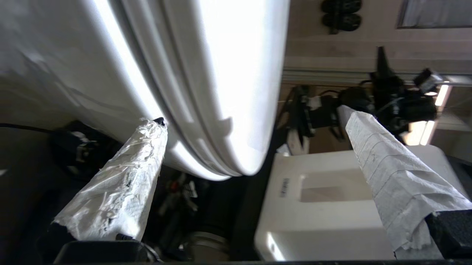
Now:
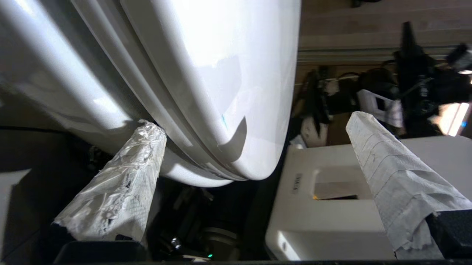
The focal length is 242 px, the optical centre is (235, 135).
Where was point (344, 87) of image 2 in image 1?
[326, 103]
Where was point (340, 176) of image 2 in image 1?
[325, 182]
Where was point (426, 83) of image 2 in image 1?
[398, 102]
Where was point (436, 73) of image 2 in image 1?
[406, 93]
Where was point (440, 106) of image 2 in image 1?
[410, 124]
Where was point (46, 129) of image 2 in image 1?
[26, 128]
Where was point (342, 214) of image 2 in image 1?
[328, 215]
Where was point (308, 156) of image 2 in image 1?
[294, 162]
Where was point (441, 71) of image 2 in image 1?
[409, 92]
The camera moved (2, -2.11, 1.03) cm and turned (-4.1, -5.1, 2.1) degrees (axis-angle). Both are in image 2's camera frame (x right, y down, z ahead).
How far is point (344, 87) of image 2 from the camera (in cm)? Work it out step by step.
Same point in image 1: (326, 103)
Lens distortion: small
With the camera's turn undone = (326, 103) rotated by (4.1, 5.1, -2.1) degrees = (351, 80)
Parallax in x = 351 - 344 = 7 px, too small to triangulate
Depth by eye: about 59.6 cm
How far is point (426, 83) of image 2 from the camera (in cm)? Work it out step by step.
Same point in image 1: (398, 102)
Lens distortion: small
With the camera's turn undone = (398, 102) rotated by (4.1, 5.1, -2.1) degrees = (432, 74)
Parallax in y = 74 - 83 = -9 px, too small to triangulate
Depth by eye: about 51.6 cm
